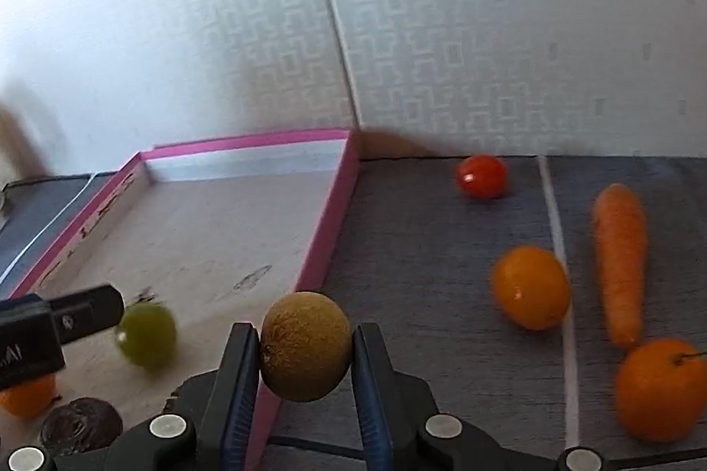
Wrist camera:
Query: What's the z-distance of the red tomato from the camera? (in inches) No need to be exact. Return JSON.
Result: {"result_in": 10}
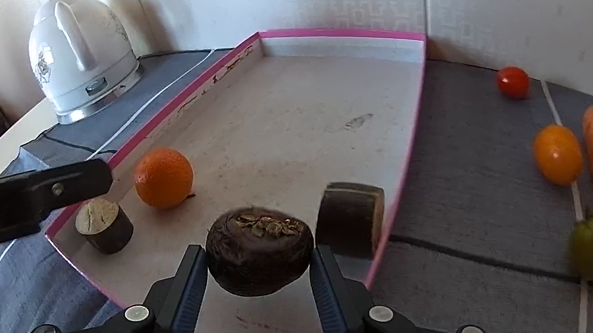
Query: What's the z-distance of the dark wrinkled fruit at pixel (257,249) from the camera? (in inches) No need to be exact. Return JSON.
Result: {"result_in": 4}
